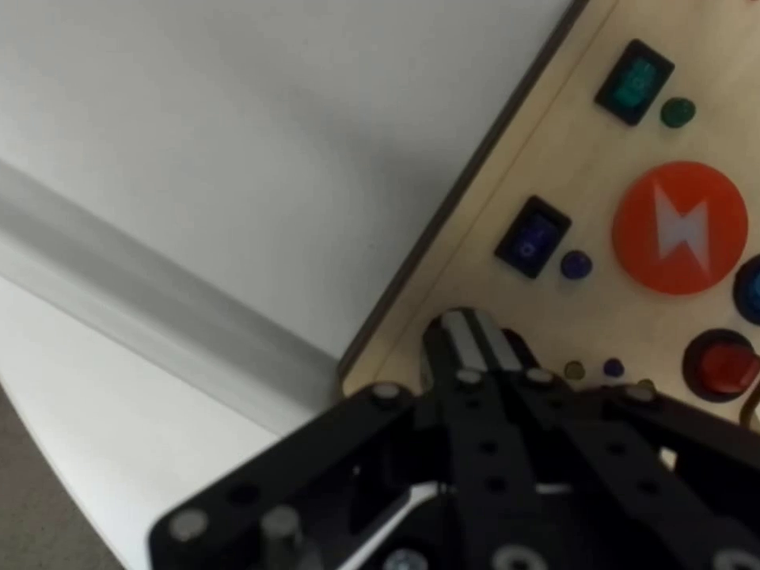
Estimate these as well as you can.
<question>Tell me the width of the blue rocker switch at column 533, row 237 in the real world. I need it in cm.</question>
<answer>Approx. 1.5 centimeters</answer>
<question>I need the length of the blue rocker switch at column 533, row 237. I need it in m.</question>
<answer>Approx. 0.021 meters</answer>
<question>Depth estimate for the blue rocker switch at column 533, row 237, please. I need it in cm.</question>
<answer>Approx. 17.1 centimeters</answer>
